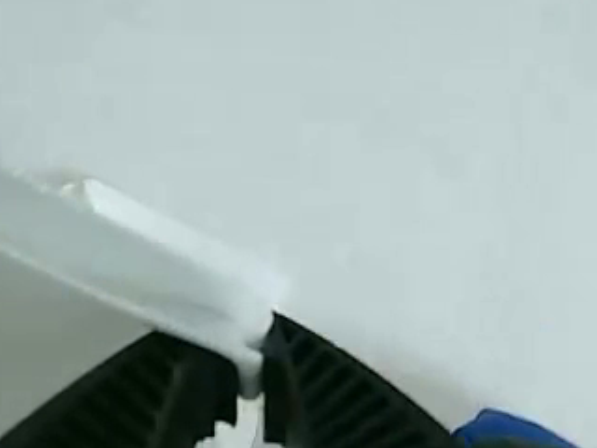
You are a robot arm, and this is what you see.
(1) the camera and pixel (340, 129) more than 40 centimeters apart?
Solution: no
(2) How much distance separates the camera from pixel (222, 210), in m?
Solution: 0.286 meters
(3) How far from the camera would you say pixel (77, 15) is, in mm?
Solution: 295 millimeters
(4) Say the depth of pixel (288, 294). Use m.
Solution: 0.281 meters
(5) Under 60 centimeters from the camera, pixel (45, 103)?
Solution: yes
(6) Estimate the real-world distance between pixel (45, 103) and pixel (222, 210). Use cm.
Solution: 6.9 centimeters
